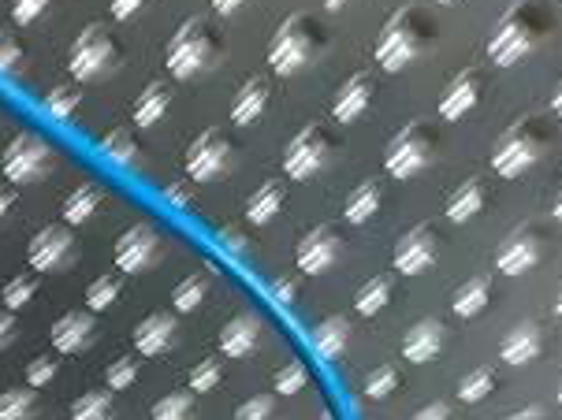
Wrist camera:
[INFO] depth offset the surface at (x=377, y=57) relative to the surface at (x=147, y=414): -5 cm
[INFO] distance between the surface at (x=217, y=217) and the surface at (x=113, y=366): 5 cm
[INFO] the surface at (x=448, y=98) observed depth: 20 cm
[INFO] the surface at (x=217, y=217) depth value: 23 cm
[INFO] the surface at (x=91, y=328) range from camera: 25 cm
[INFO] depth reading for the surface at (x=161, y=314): 24 cm
